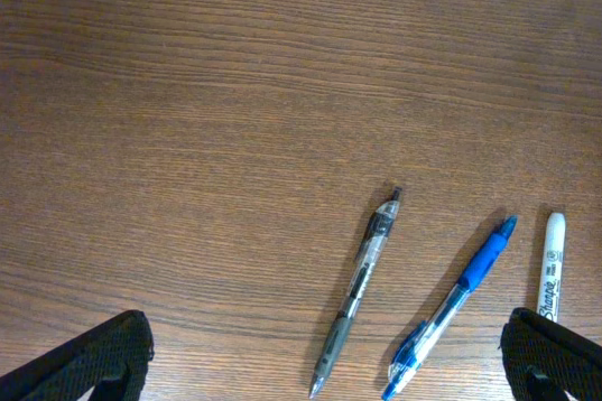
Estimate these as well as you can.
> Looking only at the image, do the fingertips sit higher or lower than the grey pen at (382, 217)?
Lower
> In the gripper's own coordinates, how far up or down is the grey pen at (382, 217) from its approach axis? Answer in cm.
Down: 4.0 centimeters
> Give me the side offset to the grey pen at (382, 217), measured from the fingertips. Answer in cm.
Right: 3.3 centimeters
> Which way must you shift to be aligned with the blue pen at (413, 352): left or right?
Right
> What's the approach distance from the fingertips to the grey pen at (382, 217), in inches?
Roughly 5.3 inches
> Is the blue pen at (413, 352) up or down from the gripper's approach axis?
Down
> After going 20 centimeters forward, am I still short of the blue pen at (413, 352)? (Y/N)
N
